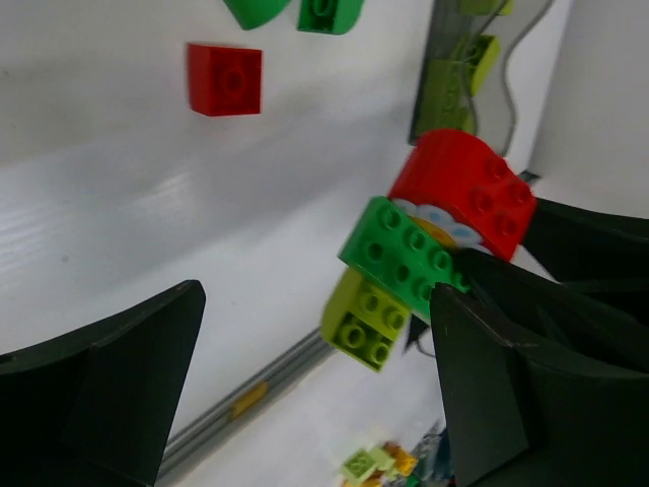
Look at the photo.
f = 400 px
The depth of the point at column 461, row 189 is 15.1 cm.
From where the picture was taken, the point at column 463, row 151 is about 15.5 cm away.
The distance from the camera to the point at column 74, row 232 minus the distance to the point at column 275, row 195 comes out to -8.4 cm.
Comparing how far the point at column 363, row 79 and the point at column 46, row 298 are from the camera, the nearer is the point at column 46, row 298.
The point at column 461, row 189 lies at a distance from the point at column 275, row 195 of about 15.3 cm.
